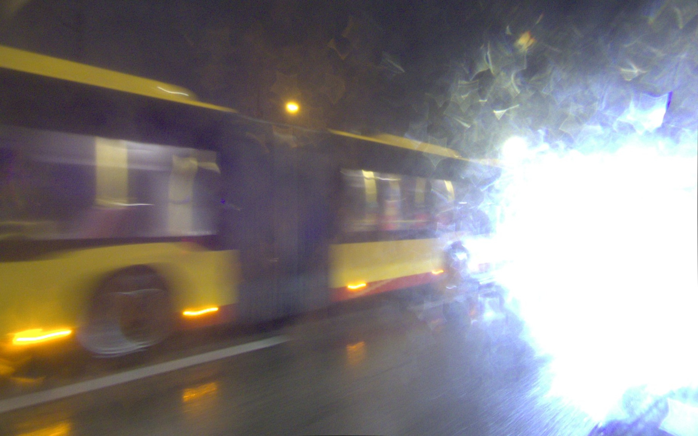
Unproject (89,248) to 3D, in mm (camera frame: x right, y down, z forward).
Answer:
(-2459, 320, 3489)

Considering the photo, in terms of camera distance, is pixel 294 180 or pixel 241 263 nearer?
pixel 241 263

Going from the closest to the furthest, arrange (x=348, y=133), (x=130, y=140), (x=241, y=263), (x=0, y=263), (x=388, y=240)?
(x=0, y=263) < (x=130, y=140) < (x=241, y=263) < (x=348, y=133) < (x=388, y=240)

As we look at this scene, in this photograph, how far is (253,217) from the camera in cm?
462

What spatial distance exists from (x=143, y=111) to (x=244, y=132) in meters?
1.15

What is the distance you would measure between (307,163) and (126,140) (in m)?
2.24

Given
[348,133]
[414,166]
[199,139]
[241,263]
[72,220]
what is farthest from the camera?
[414,166]

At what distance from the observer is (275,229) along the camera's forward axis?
4.81 m

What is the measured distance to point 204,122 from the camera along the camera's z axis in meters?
4.09

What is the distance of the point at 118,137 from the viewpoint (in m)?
3.58

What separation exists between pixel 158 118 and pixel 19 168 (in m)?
1.25

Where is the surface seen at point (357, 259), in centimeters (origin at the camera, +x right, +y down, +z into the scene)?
(20, 69, 567)

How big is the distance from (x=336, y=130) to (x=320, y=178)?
2.54ft

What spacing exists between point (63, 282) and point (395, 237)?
4.53 metres

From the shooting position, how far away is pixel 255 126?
4710 millimetres

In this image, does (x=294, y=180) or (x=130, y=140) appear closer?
(x=130, y=140)

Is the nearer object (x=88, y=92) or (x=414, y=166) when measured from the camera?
(x=88, y=92)

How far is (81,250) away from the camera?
341 cm

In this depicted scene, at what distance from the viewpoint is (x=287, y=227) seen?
4.91m

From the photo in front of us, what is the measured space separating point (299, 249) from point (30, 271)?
2840 millimetres

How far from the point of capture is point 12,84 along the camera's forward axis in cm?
307

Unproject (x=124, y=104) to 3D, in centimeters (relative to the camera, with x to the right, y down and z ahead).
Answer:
(-221, -106, 362)

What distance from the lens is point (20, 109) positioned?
126 inches
